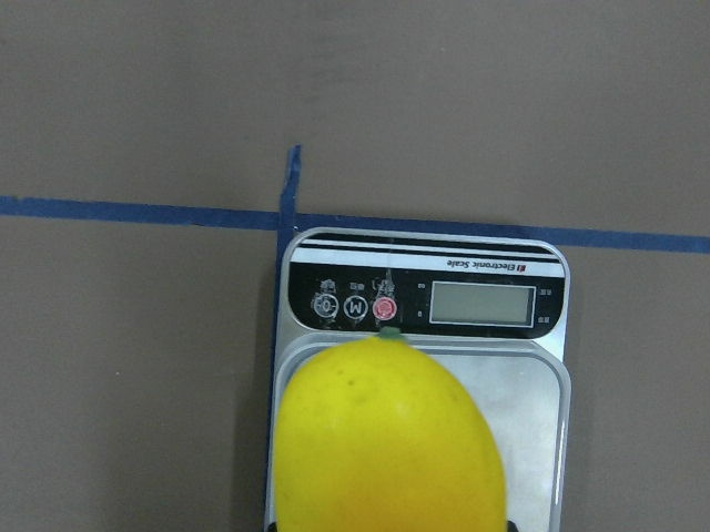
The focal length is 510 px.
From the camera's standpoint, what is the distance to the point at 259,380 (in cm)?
27.5

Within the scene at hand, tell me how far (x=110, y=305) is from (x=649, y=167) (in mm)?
303

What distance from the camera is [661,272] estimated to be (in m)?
0.29

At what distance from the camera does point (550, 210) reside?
285 millimetres

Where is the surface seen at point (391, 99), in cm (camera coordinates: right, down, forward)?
(1.9, -9.0, 27.5)

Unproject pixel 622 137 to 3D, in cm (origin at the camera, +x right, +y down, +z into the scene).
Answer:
(15.0, -7.3, 28.7)

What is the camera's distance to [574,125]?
28.4 cm

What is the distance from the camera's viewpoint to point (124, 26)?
26.0cm

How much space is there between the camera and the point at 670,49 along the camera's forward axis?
0.29m

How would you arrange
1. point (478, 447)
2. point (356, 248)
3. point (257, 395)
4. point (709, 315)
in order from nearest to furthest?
point (478, 447) < point (356, 248) < point (257, 395) < point (709, 315)

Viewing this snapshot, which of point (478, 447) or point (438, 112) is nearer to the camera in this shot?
point (478, 447)

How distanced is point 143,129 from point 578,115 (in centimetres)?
23.3

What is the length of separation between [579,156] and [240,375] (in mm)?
221

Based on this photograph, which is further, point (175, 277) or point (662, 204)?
point (662, 204)

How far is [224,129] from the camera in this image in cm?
26.7

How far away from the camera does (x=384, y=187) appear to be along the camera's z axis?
27.6cm

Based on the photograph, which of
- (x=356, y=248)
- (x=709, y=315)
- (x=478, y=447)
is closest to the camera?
(x=478, y=447)

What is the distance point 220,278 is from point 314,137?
89 millimetres

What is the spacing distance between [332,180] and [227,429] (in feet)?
0.47

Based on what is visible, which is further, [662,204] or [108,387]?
[662,204]

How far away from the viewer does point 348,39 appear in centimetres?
27.1

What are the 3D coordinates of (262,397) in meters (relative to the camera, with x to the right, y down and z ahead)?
(-0.050, 0.069, 0.275)

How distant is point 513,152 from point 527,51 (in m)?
0.06
